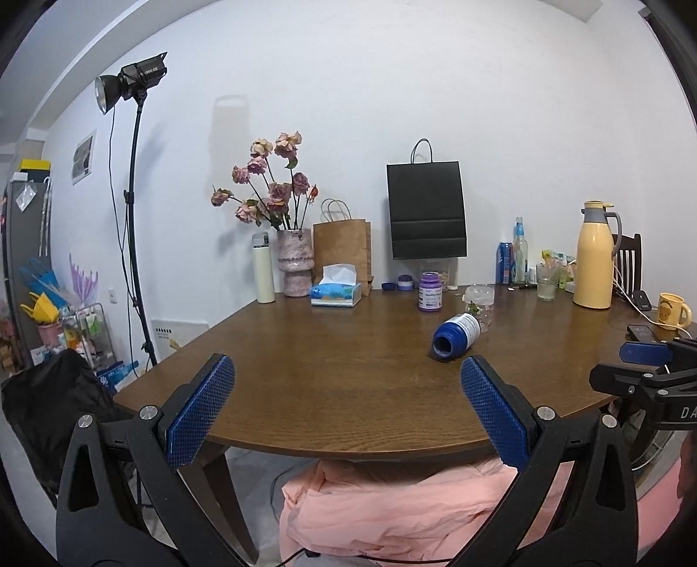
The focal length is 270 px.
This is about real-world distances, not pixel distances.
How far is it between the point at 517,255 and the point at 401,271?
0.482 meters

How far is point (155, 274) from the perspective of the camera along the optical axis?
3.720ft

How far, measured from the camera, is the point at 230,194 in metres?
0.876

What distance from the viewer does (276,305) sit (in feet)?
2.787

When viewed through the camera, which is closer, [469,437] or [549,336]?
[469,437]

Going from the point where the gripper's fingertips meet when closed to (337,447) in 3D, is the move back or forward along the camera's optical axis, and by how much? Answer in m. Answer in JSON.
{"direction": "forward", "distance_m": 0.116}

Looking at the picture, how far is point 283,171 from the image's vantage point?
3.219ft

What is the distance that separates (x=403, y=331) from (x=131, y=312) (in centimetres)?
152.5

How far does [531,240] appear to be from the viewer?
3.057 ft

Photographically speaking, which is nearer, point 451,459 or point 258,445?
point 258,445

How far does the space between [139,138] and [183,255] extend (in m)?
0.794

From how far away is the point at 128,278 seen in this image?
1.156 metres

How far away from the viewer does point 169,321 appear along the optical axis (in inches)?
46.06

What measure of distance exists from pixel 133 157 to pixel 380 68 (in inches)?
41.31

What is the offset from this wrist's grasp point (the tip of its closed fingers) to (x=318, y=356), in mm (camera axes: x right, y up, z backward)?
(-51, -110, -344)

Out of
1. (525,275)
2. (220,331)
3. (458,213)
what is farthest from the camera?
(525,275)

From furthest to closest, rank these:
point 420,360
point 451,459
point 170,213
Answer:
1. point 170,213
2. point 420,360
3. point 451,459

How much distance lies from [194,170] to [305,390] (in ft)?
3.722

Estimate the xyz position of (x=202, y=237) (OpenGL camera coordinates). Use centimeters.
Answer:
(-64.8, 18.2, -107.3)

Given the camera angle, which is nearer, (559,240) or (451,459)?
(451,459)

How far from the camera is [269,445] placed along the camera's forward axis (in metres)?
0.247

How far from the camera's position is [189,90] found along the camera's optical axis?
956mm

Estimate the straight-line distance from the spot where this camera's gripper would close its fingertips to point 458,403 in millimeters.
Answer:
259

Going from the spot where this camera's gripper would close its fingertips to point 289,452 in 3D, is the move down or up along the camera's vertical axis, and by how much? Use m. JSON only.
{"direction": "down", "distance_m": 0.158}

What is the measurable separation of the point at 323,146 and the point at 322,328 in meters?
0.715

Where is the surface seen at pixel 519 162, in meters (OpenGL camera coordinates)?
(0.727, 0.484, -0.881)

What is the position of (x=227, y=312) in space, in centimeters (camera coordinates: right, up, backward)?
(-54.0, -15.5, -112.3)
